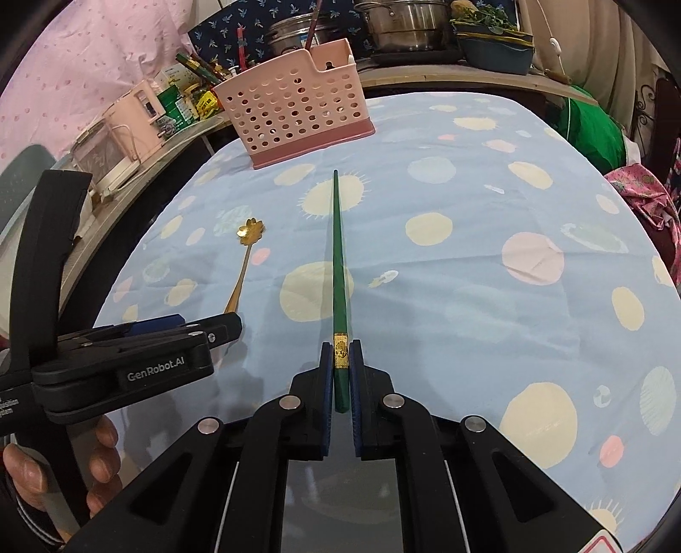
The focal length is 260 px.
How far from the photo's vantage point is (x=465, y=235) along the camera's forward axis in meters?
0.17

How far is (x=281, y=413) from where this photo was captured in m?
0.07

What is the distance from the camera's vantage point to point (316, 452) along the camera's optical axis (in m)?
0.06

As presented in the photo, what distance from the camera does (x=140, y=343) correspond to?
8.6 cm

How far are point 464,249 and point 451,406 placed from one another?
0.333ft

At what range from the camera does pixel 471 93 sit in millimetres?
386

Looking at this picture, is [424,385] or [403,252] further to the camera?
[403,252]

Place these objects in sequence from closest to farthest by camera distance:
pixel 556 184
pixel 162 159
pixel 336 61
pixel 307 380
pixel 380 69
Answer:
pixel 307 380
pixel 556 184
pixel 336 61
pixel 162 159
pixel 380 69

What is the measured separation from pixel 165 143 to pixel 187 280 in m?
0.70

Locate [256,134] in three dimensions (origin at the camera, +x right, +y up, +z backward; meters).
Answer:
(-0.118, 0.210, -0.308)

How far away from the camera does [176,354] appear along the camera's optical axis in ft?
0.32

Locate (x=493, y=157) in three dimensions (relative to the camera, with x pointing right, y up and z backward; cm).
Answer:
(15.8, 13.4, -21.8)

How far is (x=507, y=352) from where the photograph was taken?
11.7 cm

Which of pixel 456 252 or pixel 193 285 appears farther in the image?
pixel 193 285

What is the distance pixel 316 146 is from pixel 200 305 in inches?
10.02

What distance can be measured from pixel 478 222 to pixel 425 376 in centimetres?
12.0

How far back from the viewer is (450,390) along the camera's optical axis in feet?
0.38

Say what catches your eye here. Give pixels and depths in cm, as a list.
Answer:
- green chopstick (339, 263): 16.9 cm
- tablecloth (490, 306): 13.5 cm
- pink utensil basket (297, 115): 28.8 cm
